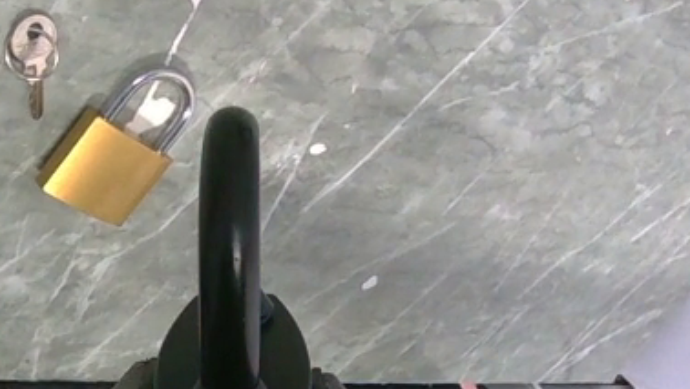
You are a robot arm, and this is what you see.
Suppose a sheet of paper hides the photo's left half. Would most of the brass padlock be hidden?

yes

Gust hitting the brass padlock on its outward-facing side: would it move left or right in the photo?

right

A graduated filter darkens the photo progressively toward its bottom edge. Which of the small silver key near (35, 31) or the brass padlock gets darkened more?

the brass padlock

